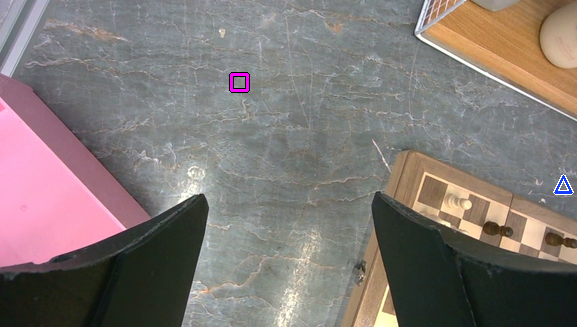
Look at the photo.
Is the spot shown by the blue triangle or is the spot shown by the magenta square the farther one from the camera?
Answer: the spot shown by the blue triangle
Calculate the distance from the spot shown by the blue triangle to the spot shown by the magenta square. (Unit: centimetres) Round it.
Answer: 44 cm
